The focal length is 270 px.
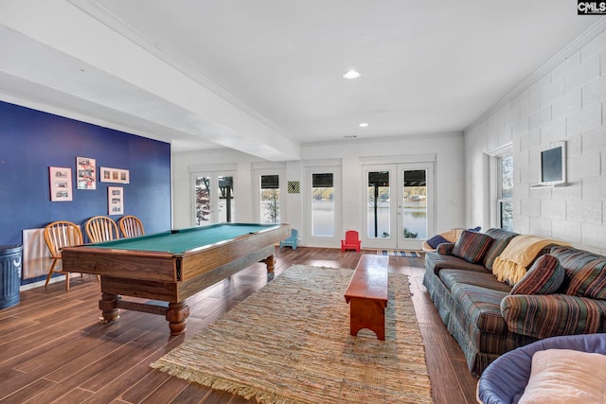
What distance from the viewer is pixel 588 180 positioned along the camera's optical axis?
7.65 ft

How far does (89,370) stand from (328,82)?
11.6 feet

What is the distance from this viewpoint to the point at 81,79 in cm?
217

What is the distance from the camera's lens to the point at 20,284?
3516mm

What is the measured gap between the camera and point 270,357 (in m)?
2.12

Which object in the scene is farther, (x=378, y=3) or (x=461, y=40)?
(x=461, y=40)

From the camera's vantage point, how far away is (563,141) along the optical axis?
2605mm

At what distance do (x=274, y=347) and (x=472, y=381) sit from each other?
1.47 meters

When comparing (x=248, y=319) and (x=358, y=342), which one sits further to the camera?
(x=248, y=319)

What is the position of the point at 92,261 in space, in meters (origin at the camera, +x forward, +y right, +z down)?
(2.44, -1.92, 0.54)

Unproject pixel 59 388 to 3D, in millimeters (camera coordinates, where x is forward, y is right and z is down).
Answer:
(1814, -1651, 1263)

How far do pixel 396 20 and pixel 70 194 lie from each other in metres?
5.08

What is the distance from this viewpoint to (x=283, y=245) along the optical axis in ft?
22.3

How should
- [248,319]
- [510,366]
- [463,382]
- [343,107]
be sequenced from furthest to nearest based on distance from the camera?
[343,107] > [248,319] > [463,382] > [510,366]

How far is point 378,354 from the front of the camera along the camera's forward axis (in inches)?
84.9

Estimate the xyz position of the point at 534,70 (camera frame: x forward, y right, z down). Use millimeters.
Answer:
(2971, 2567, -1459)

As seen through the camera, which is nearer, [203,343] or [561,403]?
[561,403]

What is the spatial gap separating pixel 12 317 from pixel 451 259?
5.06 m

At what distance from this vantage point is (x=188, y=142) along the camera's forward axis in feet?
21.4

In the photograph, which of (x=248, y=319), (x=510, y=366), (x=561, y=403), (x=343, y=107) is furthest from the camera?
(x=343, y=107)

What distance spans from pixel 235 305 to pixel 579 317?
3.01 meters

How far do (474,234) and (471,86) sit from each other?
1902 mm

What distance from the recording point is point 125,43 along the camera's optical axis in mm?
2178
